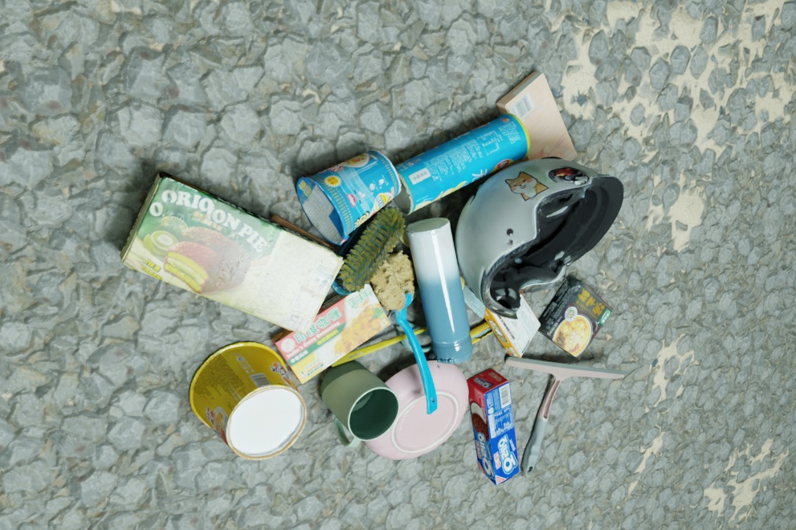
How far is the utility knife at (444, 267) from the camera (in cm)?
111.0
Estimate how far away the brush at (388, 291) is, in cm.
106.8
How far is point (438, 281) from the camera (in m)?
1.045
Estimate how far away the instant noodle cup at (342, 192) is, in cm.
96.7
